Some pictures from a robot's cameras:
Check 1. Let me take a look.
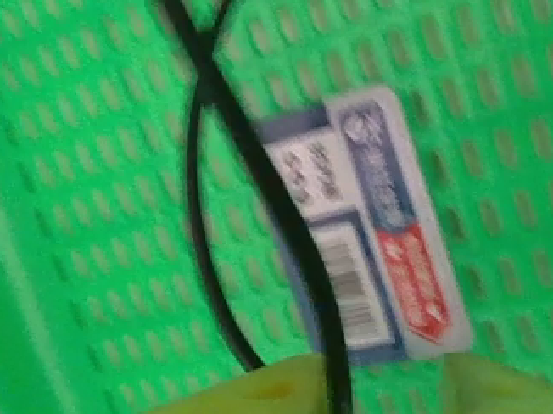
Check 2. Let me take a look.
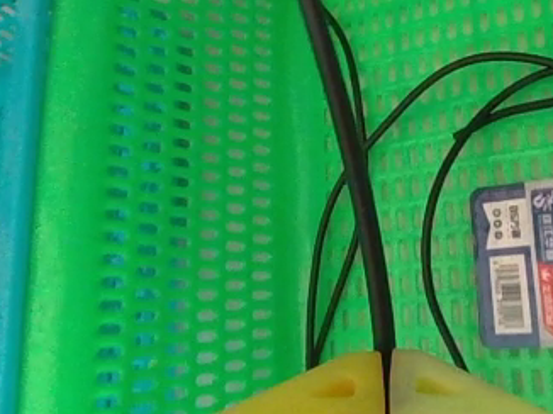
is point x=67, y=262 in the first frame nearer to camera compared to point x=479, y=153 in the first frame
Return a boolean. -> false
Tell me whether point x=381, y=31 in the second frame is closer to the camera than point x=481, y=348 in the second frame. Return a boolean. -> false
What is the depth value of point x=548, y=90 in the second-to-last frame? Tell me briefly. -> It's about 110mm away.
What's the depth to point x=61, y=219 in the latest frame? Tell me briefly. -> Estimated at 220mm.
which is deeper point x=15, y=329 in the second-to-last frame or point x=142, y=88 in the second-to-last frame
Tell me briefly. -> Point x=15, y=329 in the second-to-last frame is deeper.
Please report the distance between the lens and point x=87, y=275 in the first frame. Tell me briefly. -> Roughly 170mm from the viewpoint.
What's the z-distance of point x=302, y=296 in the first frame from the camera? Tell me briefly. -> Depth: 143mm.
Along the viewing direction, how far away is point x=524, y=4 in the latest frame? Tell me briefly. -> It's about 228mm away.
